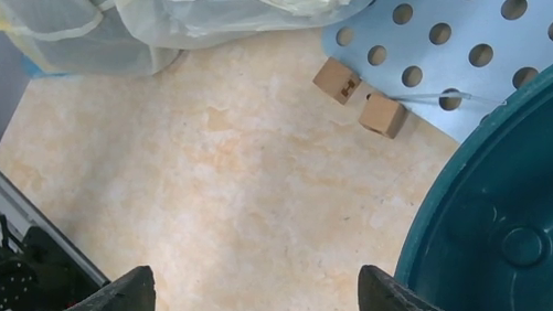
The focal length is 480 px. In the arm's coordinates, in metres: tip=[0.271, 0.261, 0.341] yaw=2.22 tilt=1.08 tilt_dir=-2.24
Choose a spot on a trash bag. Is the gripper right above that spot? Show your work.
Trash bag: at (100, 6)
Going straight down, the gripper lands at: (410, 279)
Offset right in the picture ≈ -0.255 m
Offset up in the picture ≈ 0.259 m
Picture right, in the arm's axes = (cos(yaw), sin(yaw)) = (cos(2.22), sin(2.22)) = (-0.605, 0.797)
Picture up, in the arm's axes = (-sin(yaw), cos(yaw)) = (-0.797, -0.605)
Move = offset right * picture right + offset up * picture up = -0.255 * (-0.605, 0.797) + 0.259 * (-0.797, -0.605) = (-0.052, -0.360) m
Target = tip + move = (0.271, 0.261) + (-0.052, -0.360) = (0.219, -0.099) m
Length of the move = sqrt((-0.052)^2 + (-0.360)^2) = 0.364 m
Lined up (within 0.02 m)? 0.364 >= 0.02, so no
